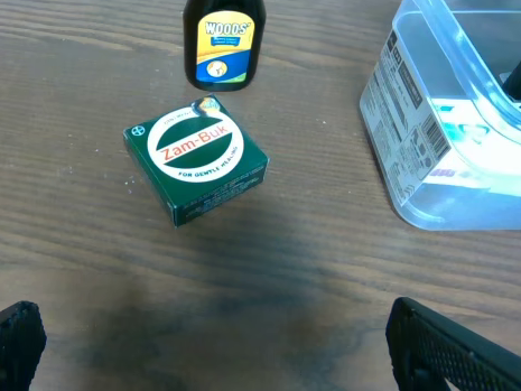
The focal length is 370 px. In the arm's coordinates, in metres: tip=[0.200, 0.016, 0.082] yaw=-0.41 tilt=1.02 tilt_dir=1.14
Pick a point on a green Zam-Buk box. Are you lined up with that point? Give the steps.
Green Zam-Buk box: pixel (202, 161)
Where the gripper would land if it went straight down: (195, 364)
Gap right in the picture ≈ 0.000 m
Gap up in the picture ≈ 0.103 m
Picture right, in the arm's axes = (cos(yaw), sin(yaw)) = (cos(-0.41), sin(-0.41)) = (0.917, -0.399)
Picture up, in the arm's axes = (-sin(yaw), cos(yaw)) = (0.399, 0.917)
Move = gap right * picture right + gap up * picture up = 0.000 * (0.917, -0.399) + 0.103 * (0.399, 0.917) = (0.041, 0.094) m
New position = tip + move = (0.200, 0.016) + (0.041, 0.094) = (0.241, 0.110) m
Distance to move = sqrt(0.041^2 + 0.094^2) = 0.103 m
Lined up (within 0.02 m)? 0.103 >= 0.02, so no
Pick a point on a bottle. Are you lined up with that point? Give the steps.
Bottle: pixel (224, 11)
Where the gripper would land if it went straight down: (195, 364)
Gap right in the picture ≈ 0.011 m
Gap up in the picture ≈ 0.186 m
Picture right, in the arm's axes = (cos(yaw), sin(yaw)) = (cos(-0.41), sin(-0.41)) = (0.917, -0.399)
Picture up, in the arm's axes = (-sin(yaw), cos(yaw)) = (0.399, 0.917)
Move = gap right * picture right + gap up * picture up = 0.011 * (0.917, -0.399) + 0.186 * (0.399, 0.917) = (0.084, 0.166) m
New position = tip + move = (0.200, 0.016) + (0.084, 0.166) = (0.284, 0.182) m
Distance to move = sqrt(0.084^2 + 0.166^2) = 0.186 m
Lined up (within 0.02 m)? 0.186 >= 0.02, so no
